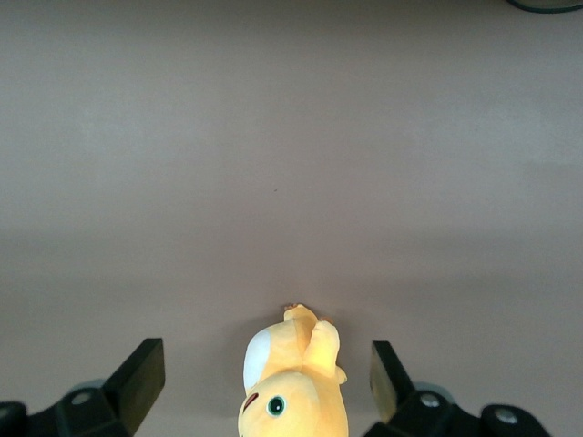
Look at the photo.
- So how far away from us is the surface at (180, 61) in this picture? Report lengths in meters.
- 0.506 m or so.
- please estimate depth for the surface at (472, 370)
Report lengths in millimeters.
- It's roughly 554 mm from the lens.
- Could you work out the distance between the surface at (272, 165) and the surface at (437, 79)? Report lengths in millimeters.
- My estimate is 258 mm.
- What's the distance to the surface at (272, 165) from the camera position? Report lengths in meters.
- About 0.520 m.
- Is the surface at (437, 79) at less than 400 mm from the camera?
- no
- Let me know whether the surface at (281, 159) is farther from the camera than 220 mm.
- yes
